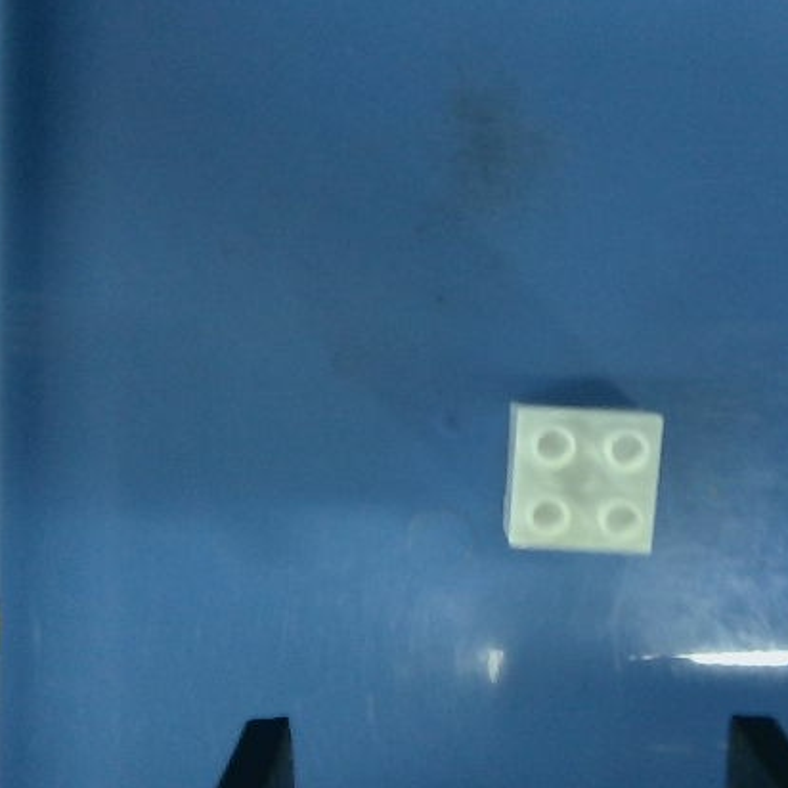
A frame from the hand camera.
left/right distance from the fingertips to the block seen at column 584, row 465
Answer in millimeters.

20 millimeters right

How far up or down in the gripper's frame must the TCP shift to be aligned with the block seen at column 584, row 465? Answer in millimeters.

43 millimeters up

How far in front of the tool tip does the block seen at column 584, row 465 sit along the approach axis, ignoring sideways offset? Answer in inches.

2 inches

